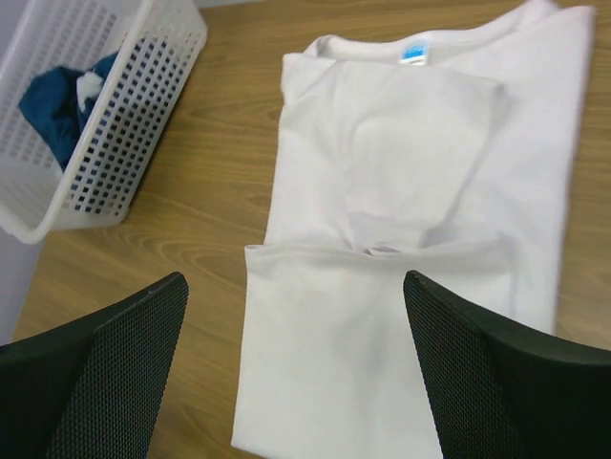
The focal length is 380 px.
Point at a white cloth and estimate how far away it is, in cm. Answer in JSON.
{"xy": [431, 167], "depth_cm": 29.1}
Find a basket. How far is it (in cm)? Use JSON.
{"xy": [158, 35], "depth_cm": 39.7}
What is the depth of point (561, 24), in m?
0.27
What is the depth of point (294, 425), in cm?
29.7
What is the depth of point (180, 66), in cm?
44.4
